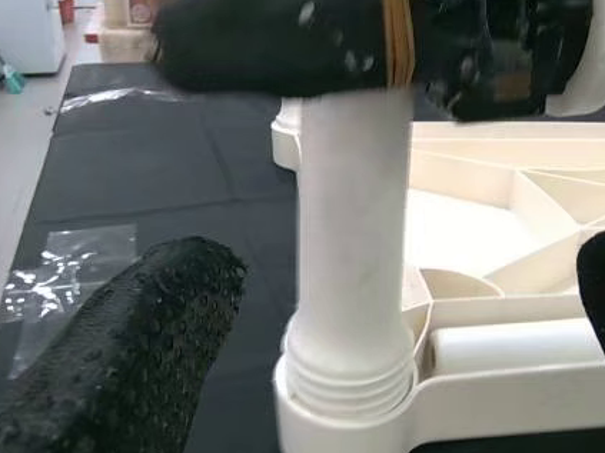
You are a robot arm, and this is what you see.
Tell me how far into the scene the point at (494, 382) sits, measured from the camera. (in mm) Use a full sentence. The distance from the camera to the point at (494, 382) is 248 mm.
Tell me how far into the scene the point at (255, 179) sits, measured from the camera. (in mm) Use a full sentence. The distance from the camera to the point at (255, 179) is 522 mm.
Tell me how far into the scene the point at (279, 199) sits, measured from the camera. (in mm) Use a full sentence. The distance from the camera to the point at (279, 199) is 484 mm.
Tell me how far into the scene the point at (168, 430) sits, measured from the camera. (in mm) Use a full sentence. The distance from the camera to the point at (168, 430) is 73 mm.
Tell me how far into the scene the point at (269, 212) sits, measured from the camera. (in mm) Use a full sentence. The distance from the camera to the point at (269, 212) is 462 mm.
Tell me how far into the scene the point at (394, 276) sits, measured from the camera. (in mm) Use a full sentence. The distance from the camera to the point at (394, 276) is 218 mm.
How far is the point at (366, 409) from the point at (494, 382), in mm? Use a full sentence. The point at (366, 409) and the point at (494, 382) are 61 mm apart.
